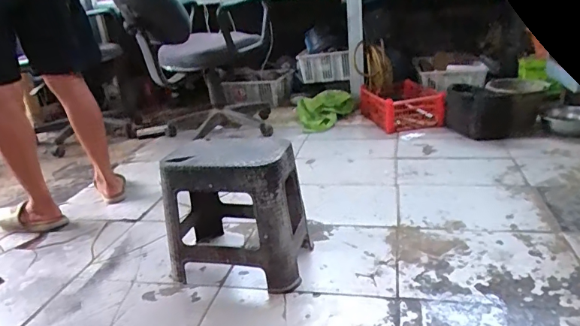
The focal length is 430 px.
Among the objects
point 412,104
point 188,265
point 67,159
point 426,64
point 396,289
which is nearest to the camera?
point 396,289

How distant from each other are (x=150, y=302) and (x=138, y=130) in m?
1.398

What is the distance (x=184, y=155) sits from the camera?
98.1 centimetres

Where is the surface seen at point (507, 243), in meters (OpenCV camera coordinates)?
(0.524, 0.195, 1.048)

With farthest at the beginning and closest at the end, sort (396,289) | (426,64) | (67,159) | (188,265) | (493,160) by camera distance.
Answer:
1. (426,64)
2. (67,159)
3. (493,160)
4. (188,265)
5. (396,289)

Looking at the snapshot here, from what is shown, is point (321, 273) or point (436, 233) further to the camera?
point (436, 233)

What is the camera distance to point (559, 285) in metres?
0.903

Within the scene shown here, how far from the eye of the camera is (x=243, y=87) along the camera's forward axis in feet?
7.803

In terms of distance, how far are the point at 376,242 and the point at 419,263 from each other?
12.5cm

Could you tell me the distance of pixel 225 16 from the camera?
1.948 m

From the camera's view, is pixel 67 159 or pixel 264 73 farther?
pixel 264 73

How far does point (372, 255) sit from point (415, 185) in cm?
44.1

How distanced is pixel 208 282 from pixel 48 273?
454mm

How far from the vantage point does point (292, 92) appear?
254.8 cm

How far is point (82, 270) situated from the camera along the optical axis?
1.140 metres

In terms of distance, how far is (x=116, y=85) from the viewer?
2423 millimetres

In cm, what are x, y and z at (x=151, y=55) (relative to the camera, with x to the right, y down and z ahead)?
(-62.1, -48.3, 194.7)

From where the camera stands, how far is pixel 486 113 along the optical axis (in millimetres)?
1643

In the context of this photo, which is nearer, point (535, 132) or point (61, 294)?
point (61, 294)

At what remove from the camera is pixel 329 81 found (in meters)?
2.499

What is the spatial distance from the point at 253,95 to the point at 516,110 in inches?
53.26

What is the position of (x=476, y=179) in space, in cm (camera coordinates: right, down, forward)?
(60.4, 5.2, 140.6)

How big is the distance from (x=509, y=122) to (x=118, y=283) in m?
1.447
